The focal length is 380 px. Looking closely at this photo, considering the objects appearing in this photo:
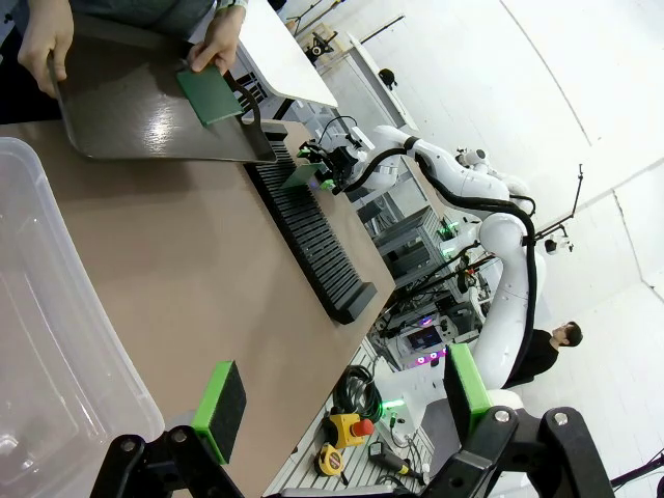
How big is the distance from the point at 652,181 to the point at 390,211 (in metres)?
3.270

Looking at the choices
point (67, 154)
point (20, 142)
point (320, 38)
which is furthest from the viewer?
point (320, 38)

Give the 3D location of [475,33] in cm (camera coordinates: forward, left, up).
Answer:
(341.6, -157.6, 241.6)

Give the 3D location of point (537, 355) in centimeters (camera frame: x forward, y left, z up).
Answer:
(272.8, -171.4, -84.0)

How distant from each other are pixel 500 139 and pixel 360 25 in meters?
2.070

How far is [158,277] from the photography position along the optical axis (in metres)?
0.473

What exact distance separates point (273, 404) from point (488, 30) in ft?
14.040

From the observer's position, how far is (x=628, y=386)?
277.7 centimetres

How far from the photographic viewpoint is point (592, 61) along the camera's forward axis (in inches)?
119.20

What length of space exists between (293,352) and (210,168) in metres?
0.368

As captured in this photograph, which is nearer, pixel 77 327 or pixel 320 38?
pixel 77 327

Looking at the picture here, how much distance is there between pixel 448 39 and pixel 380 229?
93.30 inches

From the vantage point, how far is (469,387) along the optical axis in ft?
0.358

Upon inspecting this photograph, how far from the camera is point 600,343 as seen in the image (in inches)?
136.87

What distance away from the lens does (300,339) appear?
667 mm

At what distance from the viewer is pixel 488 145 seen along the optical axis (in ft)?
12.555

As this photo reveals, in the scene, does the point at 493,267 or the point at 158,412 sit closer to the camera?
the point at 158,412

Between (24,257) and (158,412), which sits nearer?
(158,412)

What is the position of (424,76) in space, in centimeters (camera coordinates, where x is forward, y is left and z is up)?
(379.3, -103.9, 198.8)

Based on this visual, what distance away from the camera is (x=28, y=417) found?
0.251 m

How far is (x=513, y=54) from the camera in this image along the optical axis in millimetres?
3357

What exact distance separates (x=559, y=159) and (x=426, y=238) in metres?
2.305

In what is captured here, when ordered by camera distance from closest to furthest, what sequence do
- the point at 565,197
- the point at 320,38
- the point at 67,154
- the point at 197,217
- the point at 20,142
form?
1. the point at 20,142
2. the point at 67,154
3. the point at 197,217
4. the point at 320,38
5. the point at 565,197
